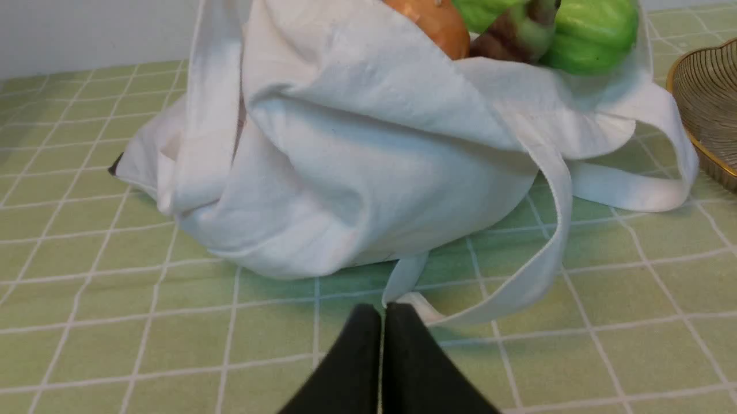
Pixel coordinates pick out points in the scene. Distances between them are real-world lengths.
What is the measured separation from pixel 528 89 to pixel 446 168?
6.4 cm

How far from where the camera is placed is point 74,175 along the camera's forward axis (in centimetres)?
40.3

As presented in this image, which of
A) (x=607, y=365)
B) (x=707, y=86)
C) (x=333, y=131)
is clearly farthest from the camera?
(x=707, y=86)

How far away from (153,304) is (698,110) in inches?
15.75

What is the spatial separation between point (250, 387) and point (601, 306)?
19.0 cm

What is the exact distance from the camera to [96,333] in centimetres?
28.8

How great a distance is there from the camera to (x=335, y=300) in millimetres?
296

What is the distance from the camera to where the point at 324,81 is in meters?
0.194

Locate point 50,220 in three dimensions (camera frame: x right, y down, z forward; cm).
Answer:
(-22.2, 0.5, 36.3)

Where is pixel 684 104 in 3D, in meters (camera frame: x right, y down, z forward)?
(0.232, -0.081, 0.386)

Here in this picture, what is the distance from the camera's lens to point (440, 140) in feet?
0.731

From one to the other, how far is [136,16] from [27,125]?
0.148 metres

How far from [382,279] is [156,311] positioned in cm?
13.0

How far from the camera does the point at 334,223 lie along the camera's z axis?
0.747ft

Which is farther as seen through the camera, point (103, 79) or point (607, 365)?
point (103, 79)

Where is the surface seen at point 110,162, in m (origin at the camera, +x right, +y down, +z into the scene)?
(-0.206, -0.040, 0.414)

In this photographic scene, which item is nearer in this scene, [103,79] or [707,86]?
[707,86]

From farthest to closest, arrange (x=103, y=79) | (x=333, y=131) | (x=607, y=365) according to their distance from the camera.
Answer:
(x=103, y=79) > (x=607, y=365) > (x=333, y=131)

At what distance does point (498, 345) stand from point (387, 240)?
8.8cm

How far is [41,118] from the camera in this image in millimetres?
473

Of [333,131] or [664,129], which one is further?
[664,129]

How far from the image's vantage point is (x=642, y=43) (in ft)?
0.946

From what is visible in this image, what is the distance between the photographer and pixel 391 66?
0.644ft
